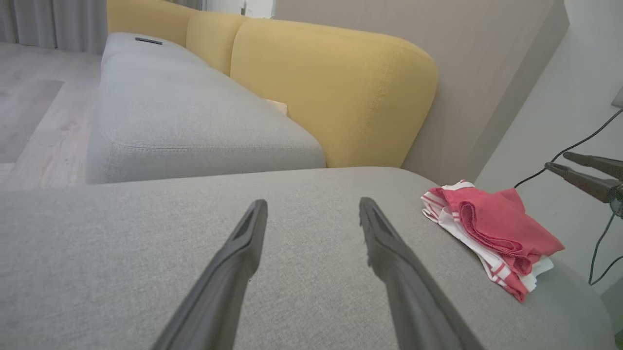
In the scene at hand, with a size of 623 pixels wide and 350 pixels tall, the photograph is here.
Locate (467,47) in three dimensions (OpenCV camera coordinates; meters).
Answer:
(0.481, -0.428, 0.713)

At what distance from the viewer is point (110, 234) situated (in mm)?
204

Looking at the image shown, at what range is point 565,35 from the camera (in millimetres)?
727

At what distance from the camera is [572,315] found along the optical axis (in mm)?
288

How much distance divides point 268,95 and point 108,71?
598 mm

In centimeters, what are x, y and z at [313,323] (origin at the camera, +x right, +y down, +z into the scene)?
(0.1, 10.6, 18.0)

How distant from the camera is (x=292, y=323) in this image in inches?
6.95

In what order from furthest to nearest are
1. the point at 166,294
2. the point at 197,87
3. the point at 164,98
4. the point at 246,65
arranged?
the point at 246,65
the point at 197,87
the point at 164,98
the point at 166,294

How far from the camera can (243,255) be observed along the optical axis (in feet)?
0.250

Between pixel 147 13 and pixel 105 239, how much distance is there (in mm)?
2734

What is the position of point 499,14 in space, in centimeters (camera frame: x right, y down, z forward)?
(53.3, -48.5, 63.9)

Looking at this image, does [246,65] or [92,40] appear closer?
[246,65]

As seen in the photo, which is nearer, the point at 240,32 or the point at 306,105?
the point at 306,105

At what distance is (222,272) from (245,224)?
2.4 centimetres

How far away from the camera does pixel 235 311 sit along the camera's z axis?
2.67 inches

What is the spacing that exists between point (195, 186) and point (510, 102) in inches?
36.76

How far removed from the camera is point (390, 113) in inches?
27.31

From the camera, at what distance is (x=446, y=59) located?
763 mm

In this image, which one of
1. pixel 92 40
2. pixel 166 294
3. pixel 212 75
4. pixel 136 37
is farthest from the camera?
pixel 92 40

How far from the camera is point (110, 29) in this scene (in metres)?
1.995

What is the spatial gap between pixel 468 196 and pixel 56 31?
3.862 m

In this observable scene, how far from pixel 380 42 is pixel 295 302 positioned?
709mm

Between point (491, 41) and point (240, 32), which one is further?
point (240, 32)
